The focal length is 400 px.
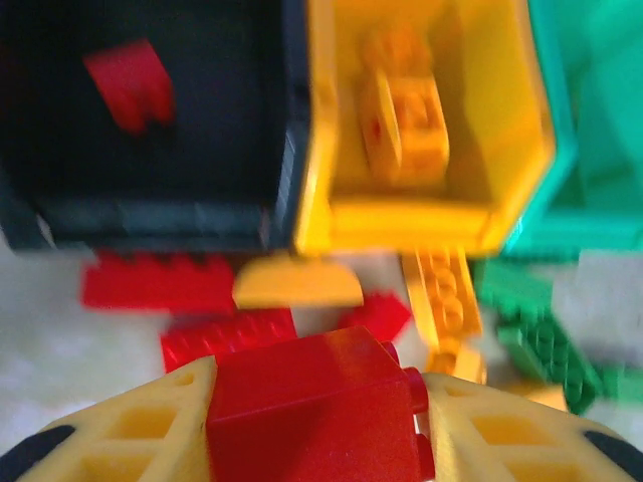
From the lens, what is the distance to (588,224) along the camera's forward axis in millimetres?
238

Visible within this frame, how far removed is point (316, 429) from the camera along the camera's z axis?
0.072 metres

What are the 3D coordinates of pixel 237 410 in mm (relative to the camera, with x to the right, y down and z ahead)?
(-15, 30, 70)

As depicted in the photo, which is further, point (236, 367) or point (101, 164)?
point (101, 164)

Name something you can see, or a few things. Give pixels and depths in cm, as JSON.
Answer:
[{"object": "red brick", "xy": [311, 402], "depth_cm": 7.1}, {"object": "black bin", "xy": [151, 216], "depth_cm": 17.0}, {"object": "orange bin", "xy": [402, 223], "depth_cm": 20.4}]

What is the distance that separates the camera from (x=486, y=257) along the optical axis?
0.228m

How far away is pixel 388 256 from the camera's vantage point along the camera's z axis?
0.797 feet

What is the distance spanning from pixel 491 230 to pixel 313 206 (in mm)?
105

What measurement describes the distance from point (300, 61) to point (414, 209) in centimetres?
8.9

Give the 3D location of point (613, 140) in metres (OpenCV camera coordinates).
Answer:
(0.206, -0.071, 0.276)

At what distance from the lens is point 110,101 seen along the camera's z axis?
0.603ft

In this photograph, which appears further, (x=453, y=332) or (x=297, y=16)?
(x=453, y=332)

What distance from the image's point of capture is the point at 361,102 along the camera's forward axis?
0.798 ft

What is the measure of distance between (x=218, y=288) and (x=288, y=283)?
3.3 cm

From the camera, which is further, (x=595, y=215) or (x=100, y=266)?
(x=595, y=215)

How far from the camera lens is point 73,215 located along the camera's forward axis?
0.161 metres

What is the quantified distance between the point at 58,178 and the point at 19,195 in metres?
0.038

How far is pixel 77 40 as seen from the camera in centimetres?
21.0
